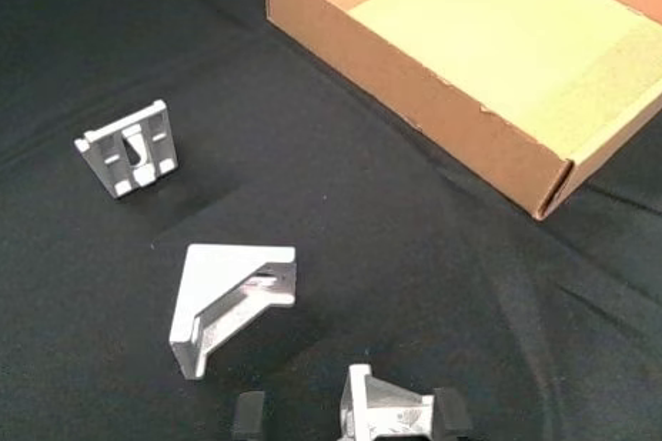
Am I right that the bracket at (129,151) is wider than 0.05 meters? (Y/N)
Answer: N
